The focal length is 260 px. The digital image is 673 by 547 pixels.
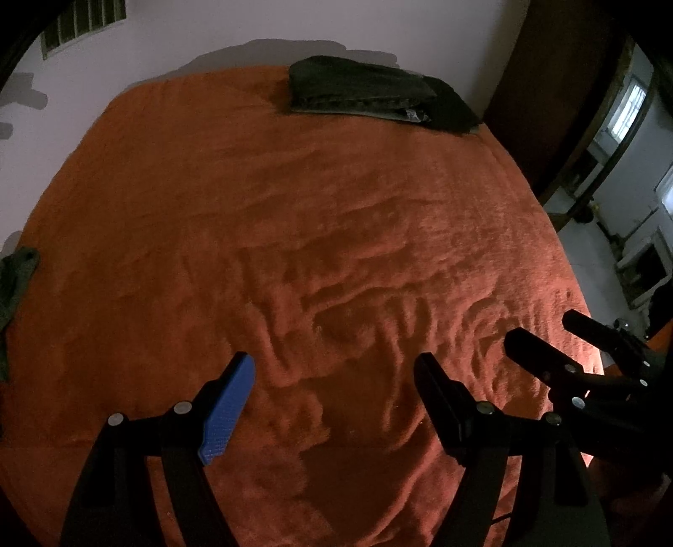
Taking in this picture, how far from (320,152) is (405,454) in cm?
53.2

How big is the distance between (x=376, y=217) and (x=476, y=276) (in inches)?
7.71

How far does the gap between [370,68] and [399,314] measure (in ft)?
2.39

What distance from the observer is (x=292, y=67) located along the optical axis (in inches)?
22.32

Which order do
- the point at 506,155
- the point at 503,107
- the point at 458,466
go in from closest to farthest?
the point at 458,466, the point at 506,155, the point at 503,107

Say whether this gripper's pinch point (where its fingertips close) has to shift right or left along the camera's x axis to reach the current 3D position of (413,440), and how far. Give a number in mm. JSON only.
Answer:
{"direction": "right", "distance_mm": 95}

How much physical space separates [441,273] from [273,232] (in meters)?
0.27

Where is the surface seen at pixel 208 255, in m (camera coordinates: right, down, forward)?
(-0.184, -0.040, 0.344)

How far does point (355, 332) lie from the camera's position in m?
0.32

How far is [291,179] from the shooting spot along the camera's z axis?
0.43m

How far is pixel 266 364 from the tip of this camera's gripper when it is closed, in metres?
0.19

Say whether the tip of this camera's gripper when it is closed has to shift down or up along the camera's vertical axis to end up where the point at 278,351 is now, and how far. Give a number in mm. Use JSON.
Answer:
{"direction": "down", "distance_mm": 48}

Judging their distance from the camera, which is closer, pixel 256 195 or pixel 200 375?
pixel 200 375

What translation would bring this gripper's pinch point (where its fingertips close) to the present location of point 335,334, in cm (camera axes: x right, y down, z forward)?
(0.0, 3.0, 18.9)

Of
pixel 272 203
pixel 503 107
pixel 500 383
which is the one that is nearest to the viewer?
pixel 500 383

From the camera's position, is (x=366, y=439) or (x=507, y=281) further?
(x=507, y=281)

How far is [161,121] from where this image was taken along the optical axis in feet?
1.66

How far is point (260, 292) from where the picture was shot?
0.33 meters

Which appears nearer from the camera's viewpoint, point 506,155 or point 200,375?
point 200,375

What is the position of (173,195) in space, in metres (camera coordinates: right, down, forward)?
(-0.297, -0.159, 0.387)

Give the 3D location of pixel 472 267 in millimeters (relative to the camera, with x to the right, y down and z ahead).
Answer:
(233, -26, 396)

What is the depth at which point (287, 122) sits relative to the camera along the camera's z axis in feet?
1.71

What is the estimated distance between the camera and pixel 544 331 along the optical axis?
35.4cm

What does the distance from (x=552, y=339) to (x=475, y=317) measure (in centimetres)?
19.7

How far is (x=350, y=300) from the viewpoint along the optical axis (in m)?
0.34

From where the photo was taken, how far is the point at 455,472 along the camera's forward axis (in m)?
0.24

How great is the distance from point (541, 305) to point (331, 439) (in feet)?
1.45
